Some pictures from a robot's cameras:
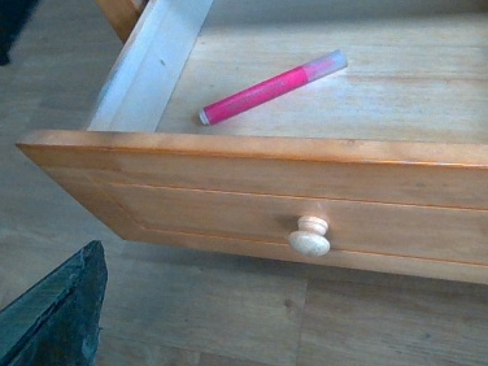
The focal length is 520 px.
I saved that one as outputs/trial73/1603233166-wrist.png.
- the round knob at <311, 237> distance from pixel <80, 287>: 225 mm
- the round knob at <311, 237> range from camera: 305 mm
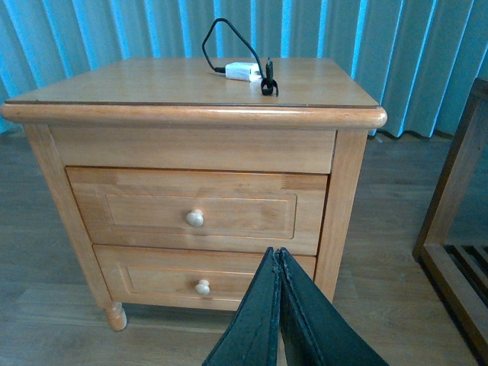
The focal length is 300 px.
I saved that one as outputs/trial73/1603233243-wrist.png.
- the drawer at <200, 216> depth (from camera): 437 mm
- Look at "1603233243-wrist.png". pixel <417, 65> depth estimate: 1387 mm
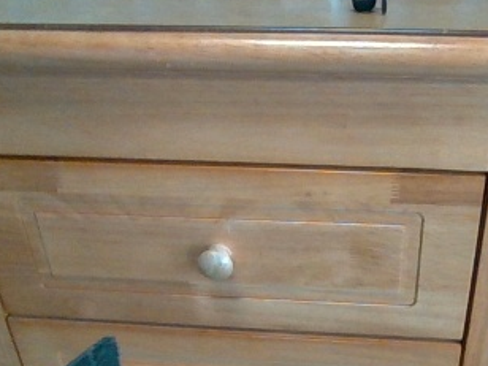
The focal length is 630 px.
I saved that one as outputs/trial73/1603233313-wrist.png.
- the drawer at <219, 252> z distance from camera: 449 mm
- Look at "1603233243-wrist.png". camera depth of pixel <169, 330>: 646 mm
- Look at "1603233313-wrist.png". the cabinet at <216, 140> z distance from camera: 420 mm
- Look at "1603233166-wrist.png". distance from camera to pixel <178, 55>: 477 mm
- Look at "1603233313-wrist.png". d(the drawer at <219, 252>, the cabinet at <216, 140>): 83 mm
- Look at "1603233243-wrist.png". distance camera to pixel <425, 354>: 597 mm
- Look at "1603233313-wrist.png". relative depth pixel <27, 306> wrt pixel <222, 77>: 131 mm
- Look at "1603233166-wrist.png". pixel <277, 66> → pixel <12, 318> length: 399 mm
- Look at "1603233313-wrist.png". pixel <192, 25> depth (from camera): 385 mm
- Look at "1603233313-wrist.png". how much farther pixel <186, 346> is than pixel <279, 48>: 148 mm
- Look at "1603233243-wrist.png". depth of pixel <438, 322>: 658 mm
